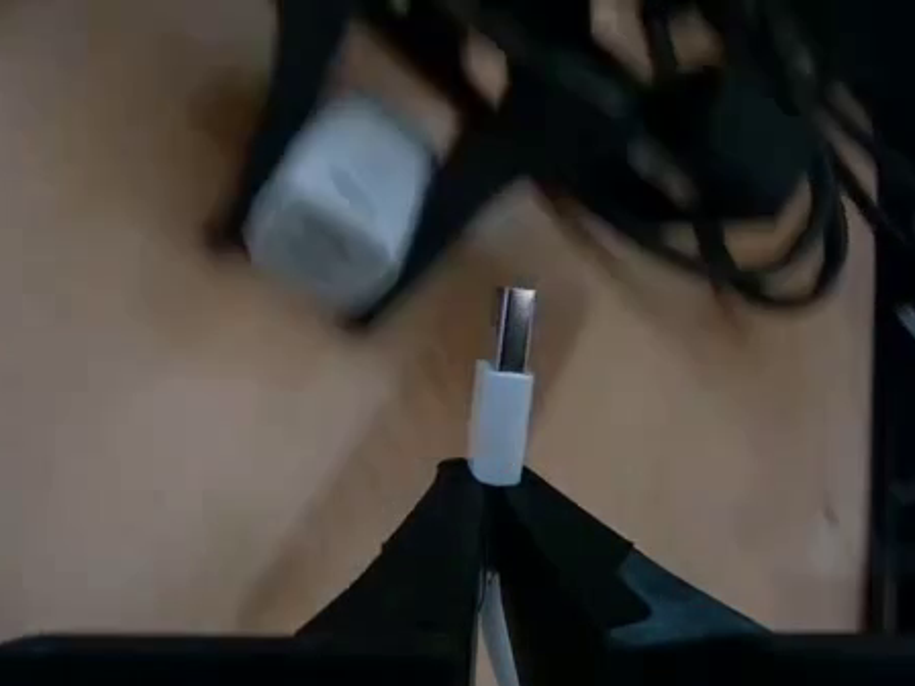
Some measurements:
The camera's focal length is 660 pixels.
wondering how long the small white charger block is
(in mm) Just the number.
54
Depth to the small white charger block, please. (in mm) Just the number.
162
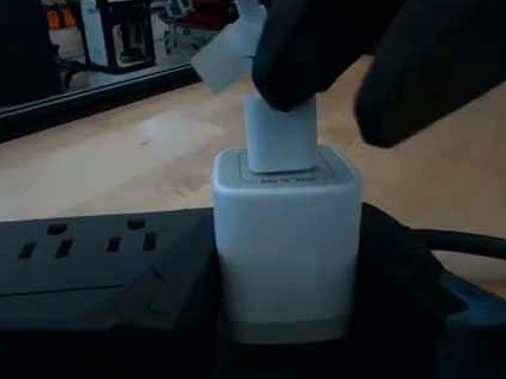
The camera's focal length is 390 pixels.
Depth to the white charger block at (285, 212), please. (in mm) Just the number.
81
